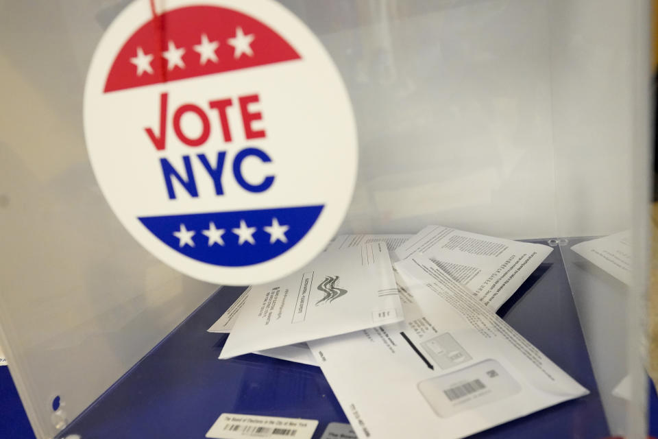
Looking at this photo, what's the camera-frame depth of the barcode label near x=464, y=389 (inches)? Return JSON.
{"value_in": 23.9}

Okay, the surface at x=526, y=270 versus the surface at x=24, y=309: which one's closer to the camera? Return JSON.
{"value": "surface at x=24, y=309"}

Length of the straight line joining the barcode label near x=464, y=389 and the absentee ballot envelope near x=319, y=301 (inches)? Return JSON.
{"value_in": 8.2}

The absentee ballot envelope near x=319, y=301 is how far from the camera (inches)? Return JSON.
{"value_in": 29.5}

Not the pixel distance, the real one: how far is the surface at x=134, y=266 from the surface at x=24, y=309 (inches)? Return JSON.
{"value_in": 5.1}

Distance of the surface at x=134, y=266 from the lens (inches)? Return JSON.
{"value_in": 30.1}

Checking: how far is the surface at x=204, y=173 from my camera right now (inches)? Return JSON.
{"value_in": 22.3}

